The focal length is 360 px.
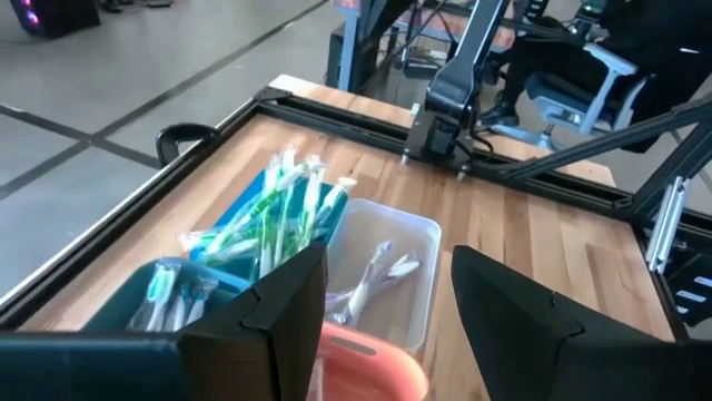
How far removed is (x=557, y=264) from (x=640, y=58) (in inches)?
62.19

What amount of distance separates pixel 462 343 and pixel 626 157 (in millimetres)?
2145

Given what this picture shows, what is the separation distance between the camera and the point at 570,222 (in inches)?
24.58

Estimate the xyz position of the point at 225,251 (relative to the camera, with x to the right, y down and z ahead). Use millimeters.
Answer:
(-144, 51, 389)

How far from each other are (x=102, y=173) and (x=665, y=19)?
2.590 meters

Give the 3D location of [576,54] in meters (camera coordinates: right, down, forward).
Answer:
(1.073, -0.733, 1.751)

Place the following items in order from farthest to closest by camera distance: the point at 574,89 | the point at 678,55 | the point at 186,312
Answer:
the point at 574,89 → the point at 678,55 → the point at 186,312

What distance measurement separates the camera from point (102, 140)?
1951mm

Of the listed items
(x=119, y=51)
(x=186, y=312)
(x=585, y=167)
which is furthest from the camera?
(x=119, y=51)

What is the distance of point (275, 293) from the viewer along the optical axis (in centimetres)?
7.3

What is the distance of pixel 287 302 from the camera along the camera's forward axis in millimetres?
69

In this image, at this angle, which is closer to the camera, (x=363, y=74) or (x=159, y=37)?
(x=363, y=74)

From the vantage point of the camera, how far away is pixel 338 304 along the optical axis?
368 millimetres

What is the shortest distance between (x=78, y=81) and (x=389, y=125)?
8.595 ft

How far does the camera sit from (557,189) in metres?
0.663

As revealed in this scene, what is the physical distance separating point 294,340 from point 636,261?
690 millimetres

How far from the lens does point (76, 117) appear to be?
2083mm

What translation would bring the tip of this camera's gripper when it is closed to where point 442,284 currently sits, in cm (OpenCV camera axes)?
(10.3, 9.0, 37.5)

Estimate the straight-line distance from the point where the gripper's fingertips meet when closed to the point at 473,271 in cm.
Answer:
2.8

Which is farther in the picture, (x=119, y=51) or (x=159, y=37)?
(x=159, y=37)

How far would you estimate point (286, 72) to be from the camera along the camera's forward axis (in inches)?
114.76

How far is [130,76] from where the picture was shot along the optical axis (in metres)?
2.532

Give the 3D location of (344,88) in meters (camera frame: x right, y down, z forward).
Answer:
(-0.071, -0.586, 1.836)

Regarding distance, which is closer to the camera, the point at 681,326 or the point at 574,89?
the point at 681,326

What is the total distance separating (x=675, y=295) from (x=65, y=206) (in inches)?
82.89

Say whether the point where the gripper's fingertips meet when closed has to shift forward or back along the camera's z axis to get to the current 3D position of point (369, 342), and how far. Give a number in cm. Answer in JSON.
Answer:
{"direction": "forward", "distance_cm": 22.0}

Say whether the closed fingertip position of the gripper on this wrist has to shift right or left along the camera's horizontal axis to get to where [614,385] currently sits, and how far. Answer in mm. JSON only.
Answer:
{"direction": "right", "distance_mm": 24}
